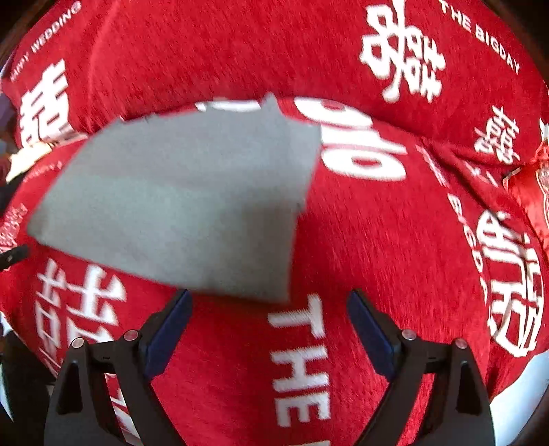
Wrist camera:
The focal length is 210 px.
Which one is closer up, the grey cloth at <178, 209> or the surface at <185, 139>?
the grey cloth at <178, 209>
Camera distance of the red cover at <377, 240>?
18.1 cm
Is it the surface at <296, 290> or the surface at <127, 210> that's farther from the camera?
the surface at <127, 210>
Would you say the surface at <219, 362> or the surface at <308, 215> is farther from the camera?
the surface at <308, 215>
